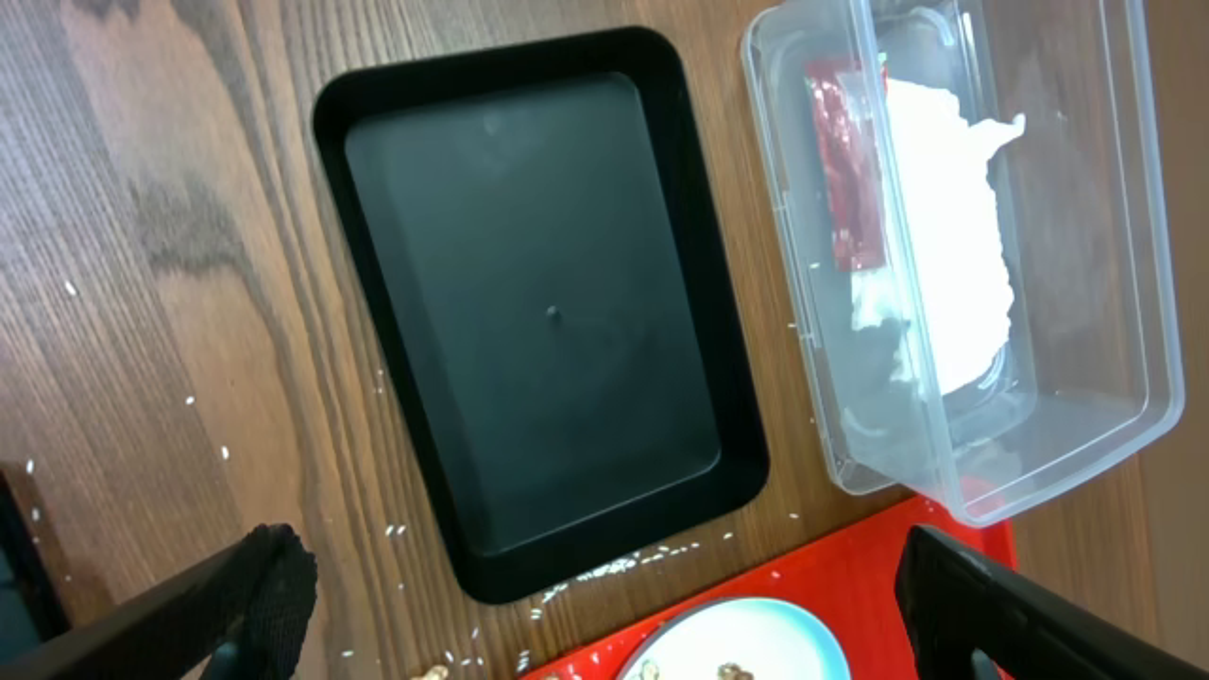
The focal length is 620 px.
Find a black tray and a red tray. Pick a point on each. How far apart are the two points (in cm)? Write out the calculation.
Black tray: pixel (510, 153), depth ≈ 33.8 cm
Red tray: pixel (834, 577), depth ≈ 42.6 cm
Offset in the image plane ≈ 34.1 cm
Depth offset = 42.6 − 33.8 = 8.8 cm
Straight-line distance = √(offset in the image plane² + depth offset²) = √(34.1² + 8.8²) = 35.2 cm
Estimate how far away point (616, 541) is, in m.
0.36
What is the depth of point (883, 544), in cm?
43.8
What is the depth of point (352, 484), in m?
0.33
